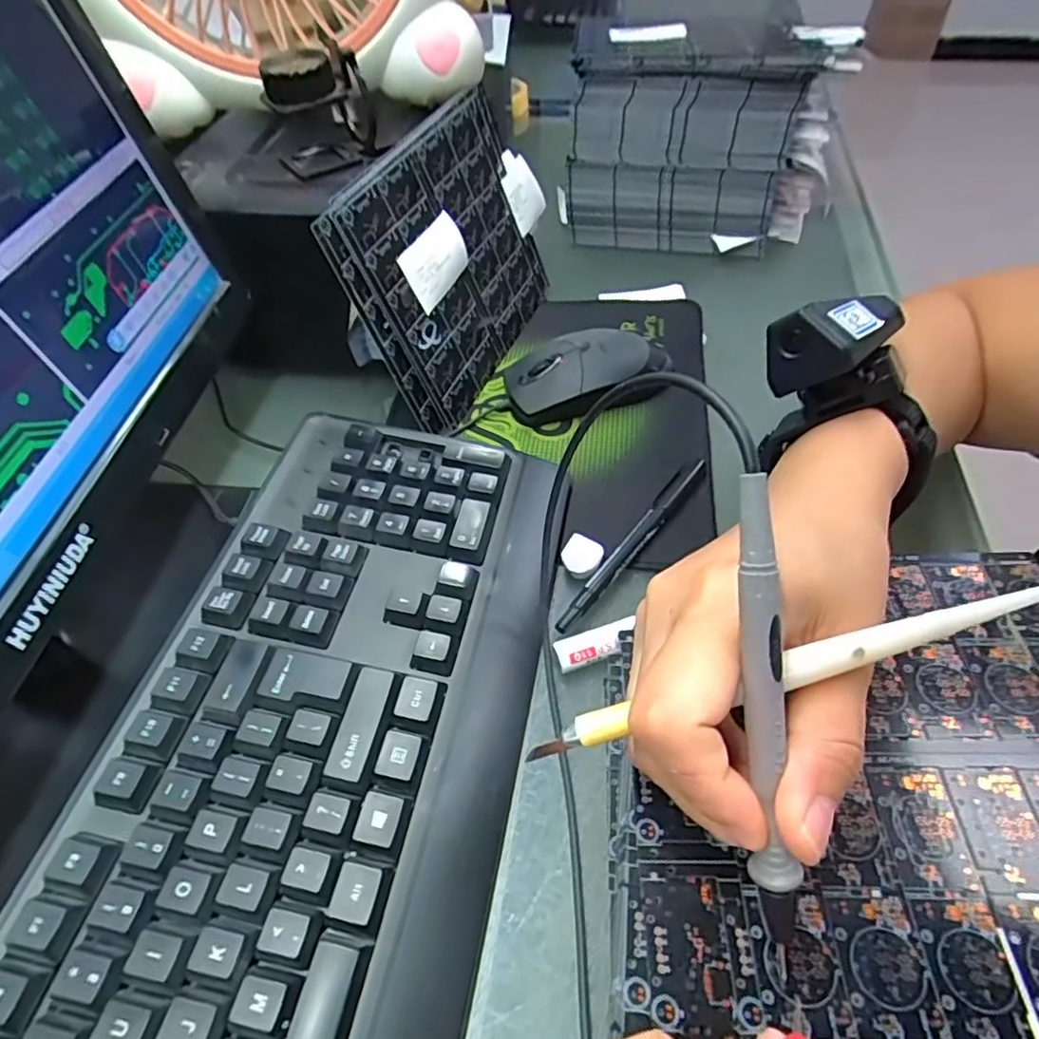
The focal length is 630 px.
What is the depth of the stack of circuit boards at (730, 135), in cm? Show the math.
Edge pixels: (571, 61), (861, 61)
Actual size across the view: about 23.9 cm
Apparent size = 861 - 571 = 290 px
Distance from the camera = focal length * actual size / apparent size = 630 * 23.9 / 290 = 51.9 cm
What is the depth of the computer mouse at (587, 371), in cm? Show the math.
Edge pixels: (512, 411), (647, 339)
Actual size across the view: about 10.2 cm
Apparent size = sqrt((647 - 512)^2 + (411 - 339)^2) = 153 px
Distance from the camera = focal length * actual size / apparent size = 630 * 10.2 / 153 = 42.0 cm
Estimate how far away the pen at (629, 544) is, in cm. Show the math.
Edge pixels: (704, 460), (557, 632)
Actual size across the view: about 12.3 cm
Apparent size = sqrt((704 - 557)^2 + (632 - 460)^2) = 226 px
Distance from the camera = focal length * actual size / apparent size = 630 * 12.3 / 226 = 34.3 cm
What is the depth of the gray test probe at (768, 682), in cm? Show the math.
Edge pixels: (745, 475), (776, 892)
Actual size across the view: about 10.9 cm
Apparent size = sqrt((776 - 745)^2 + (892 - 475)^2) = 418 px
Distance from the camera = focal length * actual size / apparent size = 630 * 10.9 / 418 = 16.4 cm
